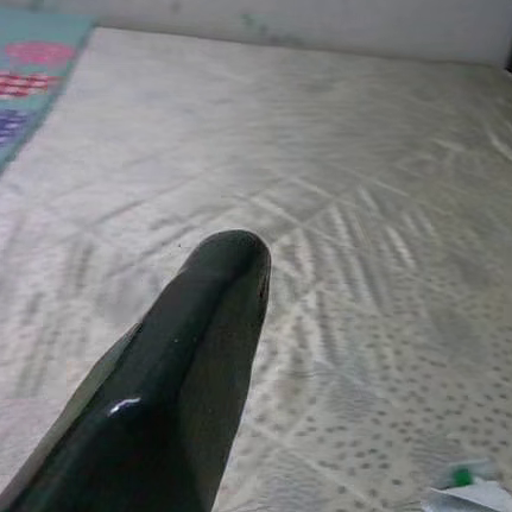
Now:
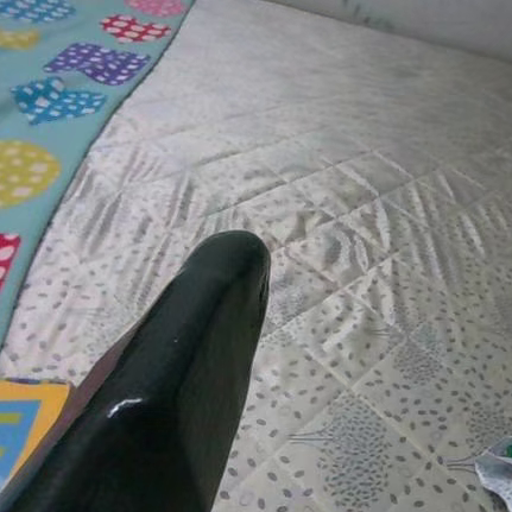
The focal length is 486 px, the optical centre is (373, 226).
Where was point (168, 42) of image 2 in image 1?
[55, 92]
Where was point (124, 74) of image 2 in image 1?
[3, 135]
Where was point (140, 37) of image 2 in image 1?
[21, 91]
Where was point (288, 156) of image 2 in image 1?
[197, 197]
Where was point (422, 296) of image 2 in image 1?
[351, 324]
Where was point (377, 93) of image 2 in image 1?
[289, 114]
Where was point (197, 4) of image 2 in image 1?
[87, 46]
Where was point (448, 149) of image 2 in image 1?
[368, 161]
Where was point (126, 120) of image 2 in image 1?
[9, 187]
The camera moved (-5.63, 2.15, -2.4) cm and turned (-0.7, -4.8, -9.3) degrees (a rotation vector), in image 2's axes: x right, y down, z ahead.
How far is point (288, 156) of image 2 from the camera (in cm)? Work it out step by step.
Same point in image 1: (197, 197)
Lens distortion: small
Corrected for the turn = (197, 197) rotated by (0.7, 4.8, 9.3) degrees = (249, 168)
Disparity in x = 249 - 288 = -39 px
Pixels from centre = 249 - 373 = -124 px
Depth = (focal length * move right - pixels from centre * move ahead) / disparity = (486 * (-5.63) - (-124) * (-2.4)) / (-39) = (-2736.18 - 297.6) / (-39) = -3033.78 / (-39) = 77.8 cm
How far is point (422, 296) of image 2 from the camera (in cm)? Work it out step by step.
Same point in image 1: (351, 324)
Lens distortion: small
Corrected for the turn = (351, 324) rotated by (0.7, 4.8, 9.3) degrees = (377, 316)
Disparity in x = 377 - 422 = -45 px
Pixels from centre = 377 - 373 = 4 px
Depth = (focal length * move right - pixels from centre * move ahead) / disparity = (486 * (-5.63) - 4 * (-2.4)) / (-45) = (-2736.18 - (-9.6)) / (-45) = -2726.58 / (-45) = 60.6 cm
